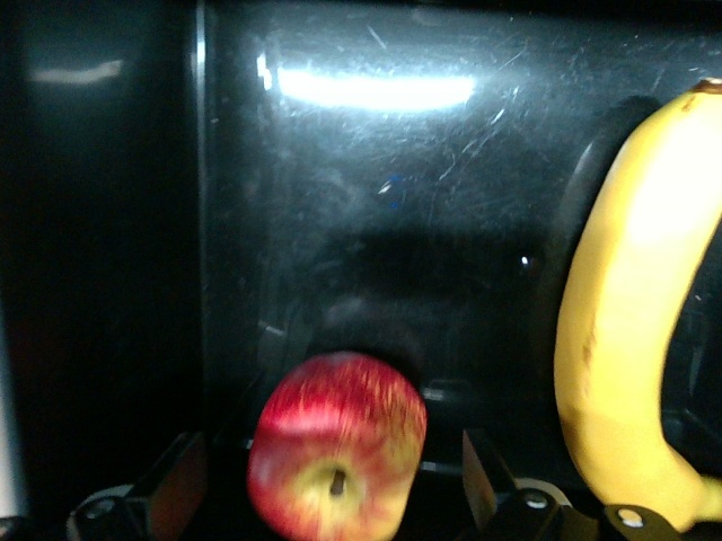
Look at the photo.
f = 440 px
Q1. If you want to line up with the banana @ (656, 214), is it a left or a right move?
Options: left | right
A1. right

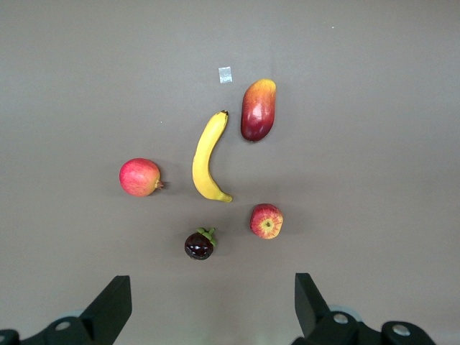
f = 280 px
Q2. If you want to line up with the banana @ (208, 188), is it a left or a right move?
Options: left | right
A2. left

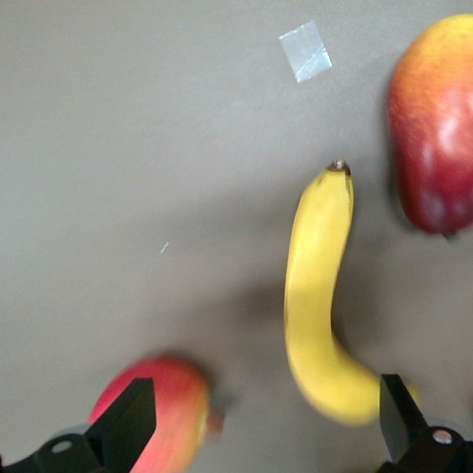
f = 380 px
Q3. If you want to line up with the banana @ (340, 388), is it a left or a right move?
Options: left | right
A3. right

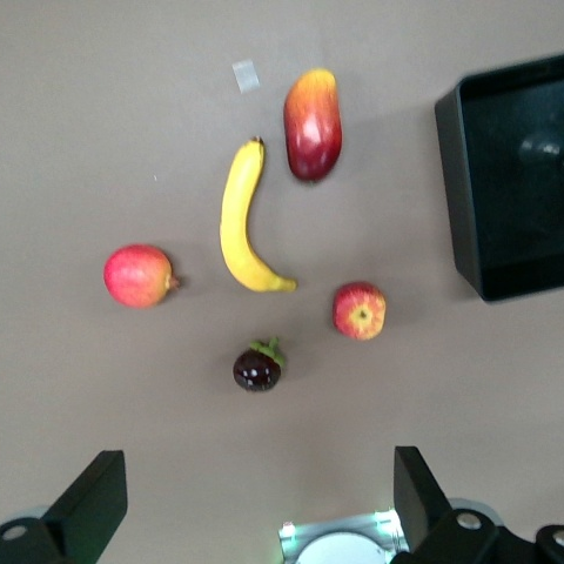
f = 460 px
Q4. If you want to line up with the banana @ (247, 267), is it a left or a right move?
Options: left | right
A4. left

